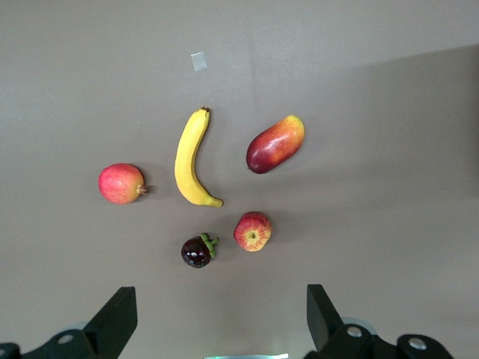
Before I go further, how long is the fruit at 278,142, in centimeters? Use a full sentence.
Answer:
The length of the fruit at 278,142 is about 11.7 centimeters.
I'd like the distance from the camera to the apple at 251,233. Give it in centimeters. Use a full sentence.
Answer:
The distance between the lens and the apple at 251,233 is 53.2 centimeters.
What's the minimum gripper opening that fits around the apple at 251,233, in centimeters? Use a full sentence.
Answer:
The real width of the apple at 251,233 is roughly 6.5 centimeters.
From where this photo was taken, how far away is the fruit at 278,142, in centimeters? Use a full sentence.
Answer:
The fruit at 278,142 has a depth from the camera of 49.4 centimeters.
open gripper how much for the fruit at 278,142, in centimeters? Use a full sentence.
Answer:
The fruit at 278,142 measures 6.1 centimeters across.
